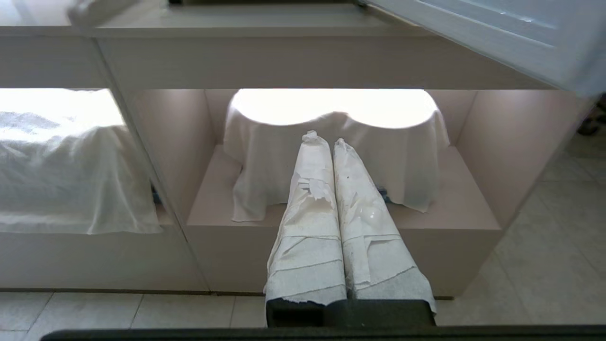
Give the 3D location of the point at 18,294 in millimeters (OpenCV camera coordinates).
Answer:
(-1048, 454, 1117)

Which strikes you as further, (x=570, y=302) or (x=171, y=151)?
(x=570, y=302)

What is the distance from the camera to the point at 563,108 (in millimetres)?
603

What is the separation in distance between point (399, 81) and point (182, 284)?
0.957 metres

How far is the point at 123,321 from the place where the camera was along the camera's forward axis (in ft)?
3.426

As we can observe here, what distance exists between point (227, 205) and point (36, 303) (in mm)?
865

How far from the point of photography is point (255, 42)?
1.598 ft

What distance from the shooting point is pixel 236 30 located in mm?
472

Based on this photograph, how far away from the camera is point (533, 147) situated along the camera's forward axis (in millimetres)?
685

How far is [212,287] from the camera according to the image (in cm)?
105.6

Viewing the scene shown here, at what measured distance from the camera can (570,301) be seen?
3.523 ft

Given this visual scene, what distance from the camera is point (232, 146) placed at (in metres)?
0.865

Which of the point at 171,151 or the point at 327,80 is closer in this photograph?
the point at 327,80

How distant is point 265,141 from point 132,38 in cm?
35.1

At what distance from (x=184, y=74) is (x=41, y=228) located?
0.683 m

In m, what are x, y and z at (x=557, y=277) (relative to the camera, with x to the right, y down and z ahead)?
(0.943, 0.399, 1.132)

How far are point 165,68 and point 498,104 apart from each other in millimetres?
816

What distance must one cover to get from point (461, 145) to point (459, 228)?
0.338 meters

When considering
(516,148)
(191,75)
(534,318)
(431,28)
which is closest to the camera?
(431,28)

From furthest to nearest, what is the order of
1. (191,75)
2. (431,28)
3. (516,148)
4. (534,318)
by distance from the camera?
(534,318)
(516,148)
(191,75)
(431,28)

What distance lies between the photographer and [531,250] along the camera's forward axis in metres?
1.209

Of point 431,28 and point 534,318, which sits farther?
point 534,318

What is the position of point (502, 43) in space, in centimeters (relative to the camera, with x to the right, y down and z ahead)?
(19.1, -12.2, 29.3)
